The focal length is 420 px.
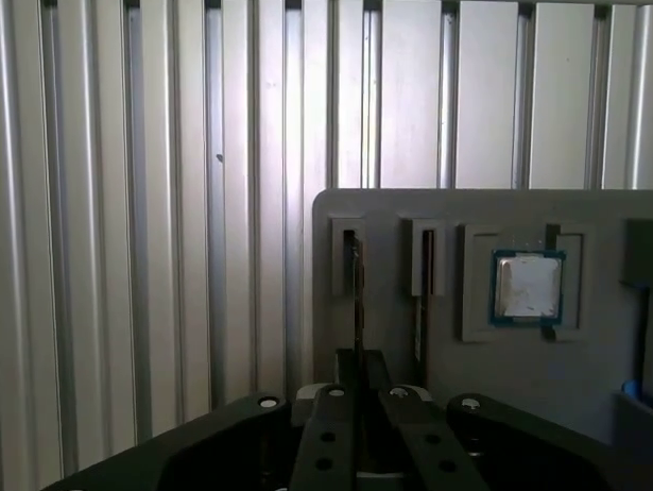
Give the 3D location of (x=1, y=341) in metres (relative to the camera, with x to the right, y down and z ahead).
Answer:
(-0.168, 0.050, 0.215)

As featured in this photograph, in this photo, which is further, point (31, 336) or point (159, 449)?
point (31, 336)

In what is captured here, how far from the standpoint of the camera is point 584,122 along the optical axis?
0.215m

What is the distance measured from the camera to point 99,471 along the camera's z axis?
0.078 meters

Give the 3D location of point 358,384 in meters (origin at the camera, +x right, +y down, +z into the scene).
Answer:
(0.010, 0.043, 0.130)

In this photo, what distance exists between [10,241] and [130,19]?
12.7 cm

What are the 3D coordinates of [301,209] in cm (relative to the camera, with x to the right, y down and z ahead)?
(-1.3, -1.8, 21.5)

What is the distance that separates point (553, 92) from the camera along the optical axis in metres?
0.213

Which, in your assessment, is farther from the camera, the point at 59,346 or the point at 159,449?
the point at 59,346

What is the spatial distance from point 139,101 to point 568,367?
0.259 meters

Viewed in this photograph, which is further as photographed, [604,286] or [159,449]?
[604,286]

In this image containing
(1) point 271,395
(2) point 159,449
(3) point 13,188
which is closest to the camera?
(2) point 159,449

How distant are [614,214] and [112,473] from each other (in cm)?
23.6

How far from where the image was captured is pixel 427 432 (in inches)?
3.49

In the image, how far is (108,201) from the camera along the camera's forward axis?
0.212 meters

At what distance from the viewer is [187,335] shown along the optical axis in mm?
218

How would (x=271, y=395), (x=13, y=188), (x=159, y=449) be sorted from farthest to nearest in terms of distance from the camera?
(x=13, y=188) → (x=271, y=395) → (x=159, y=449)

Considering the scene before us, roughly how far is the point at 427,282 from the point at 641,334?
0.127m

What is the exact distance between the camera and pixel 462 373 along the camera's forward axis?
21.6cm

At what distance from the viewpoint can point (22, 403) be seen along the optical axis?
8.59 inches

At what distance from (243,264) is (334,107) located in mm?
92

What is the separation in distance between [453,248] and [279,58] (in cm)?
12.8

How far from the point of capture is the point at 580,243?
203mm
